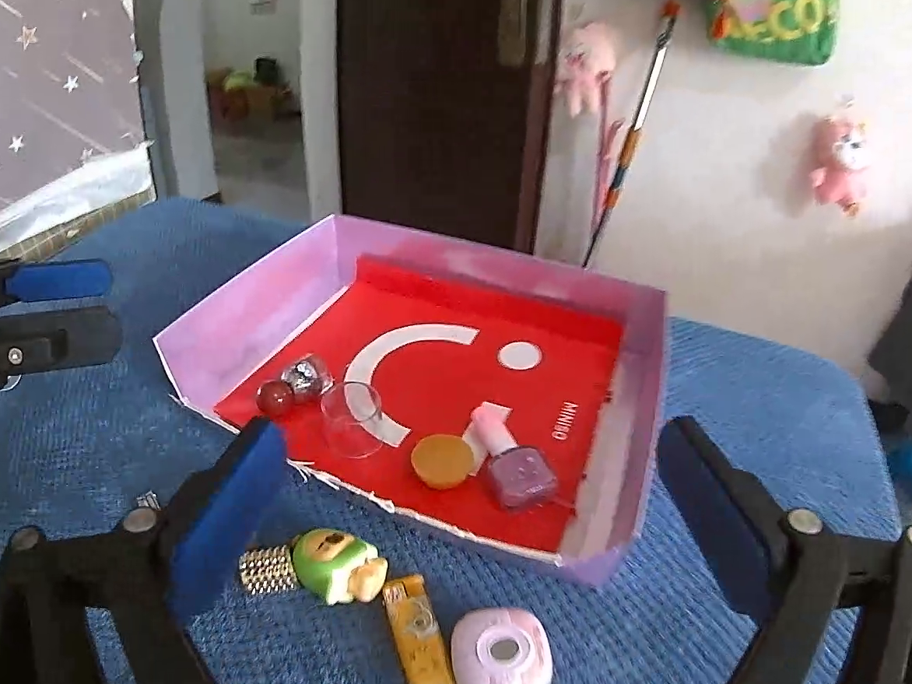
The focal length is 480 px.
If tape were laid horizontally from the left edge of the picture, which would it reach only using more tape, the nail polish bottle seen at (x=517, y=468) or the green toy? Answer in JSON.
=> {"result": "the nail polish bottle"}
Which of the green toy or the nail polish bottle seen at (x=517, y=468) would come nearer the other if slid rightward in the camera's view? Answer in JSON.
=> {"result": "the green toy"}
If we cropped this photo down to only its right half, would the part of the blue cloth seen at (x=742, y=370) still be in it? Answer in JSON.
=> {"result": "yes"}
